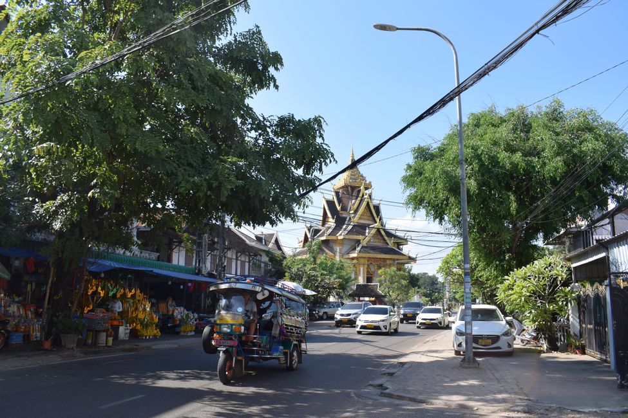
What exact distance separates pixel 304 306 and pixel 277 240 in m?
40.0

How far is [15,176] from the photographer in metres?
15.5

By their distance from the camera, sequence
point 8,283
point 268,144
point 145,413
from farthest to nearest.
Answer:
point 8,283, point 268,144, point 145,413

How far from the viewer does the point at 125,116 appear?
11.9 m

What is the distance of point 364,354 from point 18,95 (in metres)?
12.9

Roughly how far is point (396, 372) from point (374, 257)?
168 feet

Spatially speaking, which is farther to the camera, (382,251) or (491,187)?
(382,251)

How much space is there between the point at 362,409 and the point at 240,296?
3.88 metres

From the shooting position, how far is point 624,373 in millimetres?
9922

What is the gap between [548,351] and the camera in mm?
17641

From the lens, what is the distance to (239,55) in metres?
14.9

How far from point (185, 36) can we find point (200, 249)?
21.4m

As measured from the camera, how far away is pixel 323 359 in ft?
51.5

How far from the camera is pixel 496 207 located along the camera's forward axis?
20.9 metres

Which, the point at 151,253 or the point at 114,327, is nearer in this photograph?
the point at 114,327

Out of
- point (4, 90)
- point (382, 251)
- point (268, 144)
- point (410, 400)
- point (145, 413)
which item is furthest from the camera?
point (382, 251)

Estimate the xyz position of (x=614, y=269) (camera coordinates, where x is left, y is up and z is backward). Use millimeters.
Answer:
(-7759, -1557, -13266)

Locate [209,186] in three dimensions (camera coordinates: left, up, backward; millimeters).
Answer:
(2604, 554, -12805)

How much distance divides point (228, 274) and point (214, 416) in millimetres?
33929

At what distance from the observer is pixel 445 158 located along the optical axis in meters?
22.2

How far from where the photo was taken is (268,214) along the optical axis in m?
14.4

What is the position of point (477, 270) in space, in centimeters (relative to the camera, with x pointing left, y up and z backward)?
(-863, -324, -2706)

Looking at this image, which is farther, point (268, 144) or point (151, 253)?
point (151, 253)
